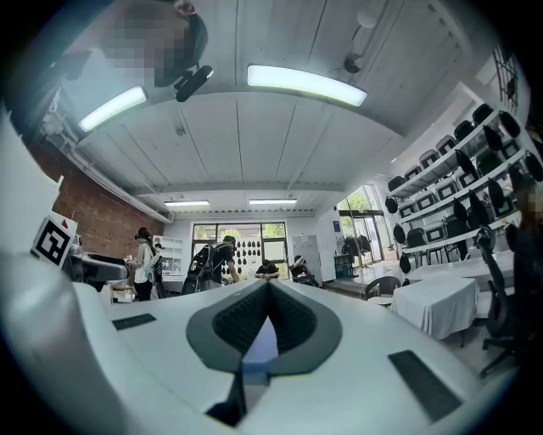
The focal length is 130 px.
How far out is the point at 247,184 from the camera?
282.7 cm

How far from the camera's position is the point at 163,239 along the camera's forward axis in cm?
342.7

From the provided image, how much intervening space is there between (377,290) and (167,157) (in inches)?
165.28

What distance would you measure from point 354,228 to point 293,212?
299.9 centimetres

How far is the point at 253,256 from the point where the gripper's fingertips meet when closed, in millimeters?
4565

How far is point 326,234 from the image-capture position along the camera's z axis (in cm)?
471.2

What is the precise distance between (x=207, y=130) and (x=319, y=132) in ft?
5.404

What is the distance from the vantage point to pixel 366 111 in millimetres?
1236

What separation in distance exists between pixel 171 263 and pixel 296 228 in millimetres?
4449

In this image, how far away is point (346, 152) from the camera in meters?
2.070

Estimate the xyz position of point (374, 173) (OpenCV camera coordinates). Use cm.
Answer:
(221.8, -89.7, 222.9)

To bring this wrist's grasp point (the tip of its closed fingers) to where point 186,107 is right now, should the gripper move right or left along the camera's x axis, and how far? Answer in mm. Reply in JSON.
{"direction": "left", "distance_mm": 1040}

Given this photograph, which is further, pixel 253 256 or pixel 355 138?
pixel 253 256

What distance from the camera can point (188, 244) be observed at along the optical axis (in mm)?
4099

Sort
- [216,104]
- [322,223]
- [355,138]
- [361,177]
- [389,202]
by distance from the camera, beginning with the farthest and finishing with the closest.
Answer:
[322,223] → [361,177] → [355,138] → [389,202] → [216,104]

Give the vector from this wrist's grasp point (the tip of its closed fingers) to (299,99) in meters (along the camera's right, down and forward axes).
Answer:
(0.328, -1.315, 0.993)

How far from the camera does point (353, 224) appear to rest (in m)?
5.198

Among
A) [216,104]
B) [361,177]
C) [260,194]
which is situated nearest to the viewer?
[216,104]

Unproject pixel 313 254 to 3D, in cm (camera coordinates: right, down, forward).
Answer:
(139.2, 125.0, 395.1)

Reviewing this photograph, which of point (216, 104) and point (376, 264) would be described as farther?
point (376, 264)

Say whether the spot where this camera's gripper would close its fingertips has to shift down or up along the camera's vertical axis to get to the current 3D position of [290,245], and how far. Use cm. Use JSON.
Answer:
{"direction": "down", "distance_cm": 98.3}

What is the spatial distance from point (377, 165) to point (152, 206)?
6.444m

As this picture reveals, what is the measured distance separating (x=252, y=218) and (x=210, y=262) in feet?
11.119

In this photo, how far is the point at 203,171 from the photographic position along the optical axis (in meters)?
2.347

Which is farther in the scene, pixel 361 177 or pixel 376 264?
pixel 376 264

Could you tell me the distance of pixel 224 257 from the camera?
5.193 feet

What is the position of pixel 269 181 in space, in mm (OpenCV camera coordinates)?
(-25, -793, 2899)
